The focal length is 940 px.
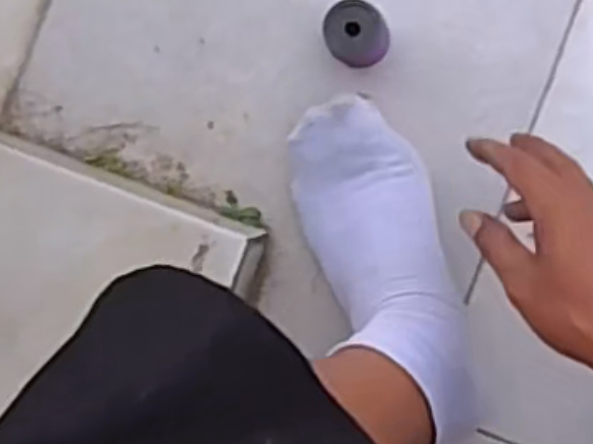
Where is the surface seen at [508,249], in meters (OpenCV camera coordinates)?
(0.122, 0.015, 0.526)

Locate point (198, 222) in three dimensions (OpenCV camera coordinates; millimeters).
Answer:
(-68, -1, 698)

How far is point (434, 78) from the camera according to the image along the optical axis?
70.9cm

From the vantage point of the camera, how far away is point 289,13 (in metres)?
0.729

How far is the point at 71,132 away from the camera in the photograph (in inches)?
30.19

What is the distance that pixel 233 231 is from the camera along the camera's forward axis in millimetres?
691

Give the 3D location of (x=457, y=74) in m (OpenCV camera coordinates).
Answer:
(0.125, -0.114, 0.705)

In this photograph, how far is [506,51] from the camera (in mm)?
696

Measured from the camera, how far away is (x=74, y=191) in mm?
716

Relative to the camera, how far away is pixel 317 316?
72.5cm

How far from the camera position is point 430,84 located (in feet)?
2.325

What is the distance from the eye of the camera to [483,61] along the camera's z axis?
2.298 feet
